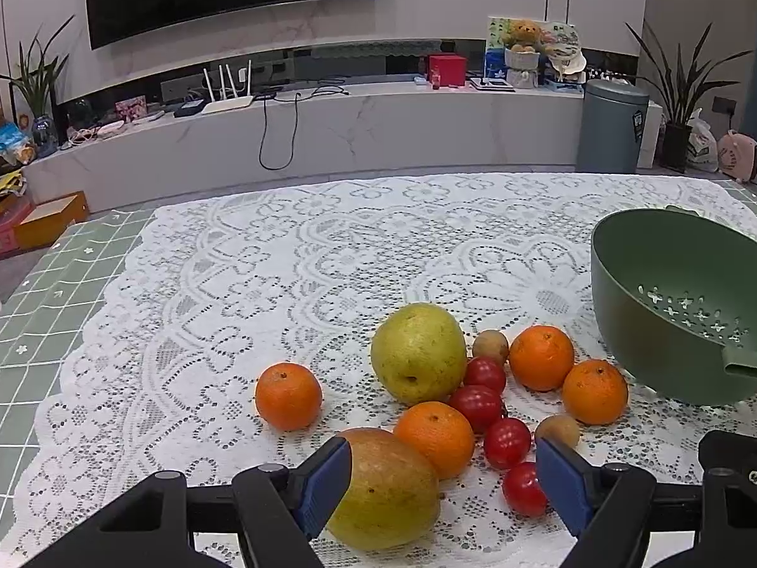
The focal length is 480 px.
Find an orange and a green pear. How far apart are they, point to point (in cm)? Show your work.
Orange: pixel (434, 429), depth ≈ 25.9 cm
Green pear: pixel (417, 349), depth ≈ 28.1 cm
Difference across the image ≈ 4.5 cm
Depth difference = 28.1 − 25.9 = 2.2 cm
Straight-line distance = √(difference across the image² + depth difference²) = √(4.5² + 2.2²) = 5.0 cm
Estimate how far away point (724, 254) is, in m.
0.374
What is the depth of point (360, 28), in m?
1.578
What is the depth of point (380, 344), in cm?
29.3
